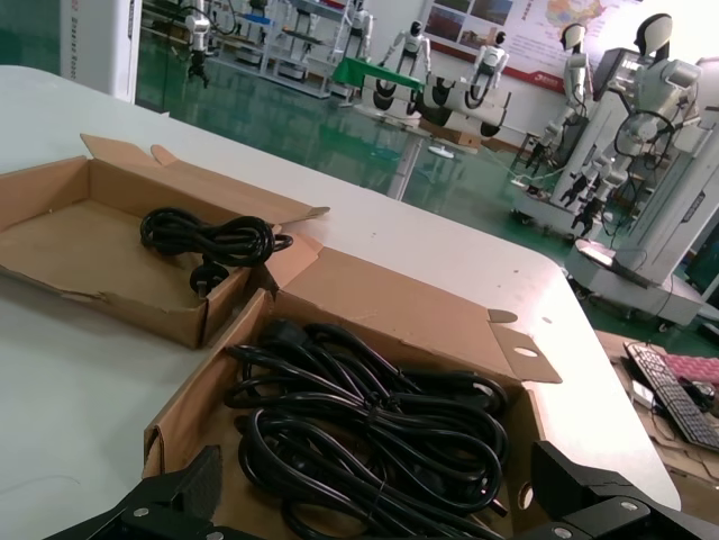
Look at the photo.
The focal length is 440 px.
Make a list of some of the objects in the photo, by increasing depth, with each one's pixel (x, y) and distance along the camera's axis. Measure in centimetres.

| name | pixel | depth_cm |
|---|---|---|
| black power cable | [331, 424] | 31.0 |
| black power cable | [247, 241] | 39.1 |
| brown cardboard box | [407, 321] | 42.5 |
| brown cardboard box | [70, 228] | 45.4 |
| computer keyboard | [694, 428] | 104.4 |
| brown cardboard box | [462, 138] | 160.3 |
| small humanoid robot | [663, 86] | 168.8 |
| small humanoid robot | [578, 84] | 248.4 |
| small humanoid robot | [416, 44] | 379.3 |
| green cloth | [352, 72] | 382.7 |
| small humanoid robot | [491, 61] | 388.0 |
| small humanoid robot | [358, 45] | 407.0 |
| metal shelf rack | [276, 47] | 435.1 |

